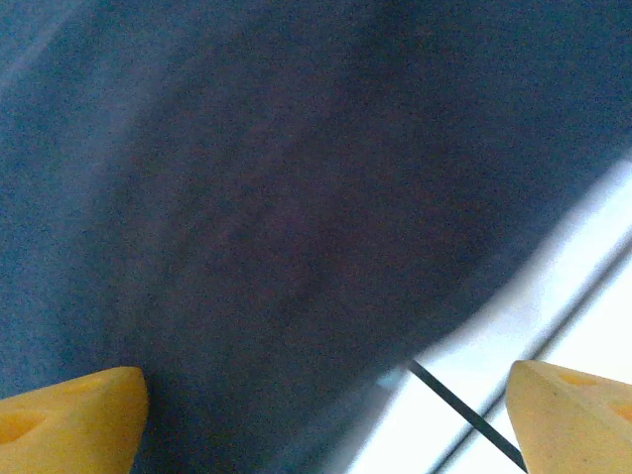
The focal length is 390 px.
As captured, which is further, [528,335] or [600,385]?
[528,335]

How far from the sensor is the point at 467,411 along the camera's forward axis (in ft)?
0.41

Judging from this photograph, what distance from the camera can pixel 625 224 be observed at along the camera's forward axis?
0.12m

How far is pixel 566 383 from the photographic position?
75mm

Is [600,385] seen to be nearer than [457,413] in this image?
Yes

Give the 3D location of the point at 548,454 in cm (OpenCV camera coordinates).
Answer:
(4.6, 4.4, 7.7)

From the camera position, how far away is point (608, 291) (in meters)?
0.12

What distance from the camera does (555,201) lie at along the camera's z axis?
0.382 feet

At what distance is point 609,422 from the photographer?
0.202ft

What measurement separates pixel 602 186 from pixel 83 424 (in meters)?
0.14

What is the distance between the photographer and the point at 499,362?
124mm

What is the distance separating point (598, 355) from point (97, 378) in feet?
0.44

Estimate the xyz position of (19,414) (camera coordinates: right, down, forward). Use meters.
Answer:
(-0.053, 0.032, 0.070)

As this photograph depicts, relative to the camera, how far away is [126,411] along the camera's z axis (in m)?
0.08

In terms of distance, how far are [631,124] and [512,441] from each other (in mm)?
102

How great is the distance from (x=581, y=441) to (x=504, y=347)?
0.193 ft

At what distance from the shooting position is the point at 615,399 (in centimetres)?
6.9

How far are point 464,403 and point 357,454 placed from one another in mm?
39

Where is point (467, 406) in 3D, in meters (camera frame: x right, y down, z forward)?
(0.049, 0.055, 0.126)

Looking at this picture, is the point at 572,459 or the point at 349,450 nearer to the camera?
the point at 572,459
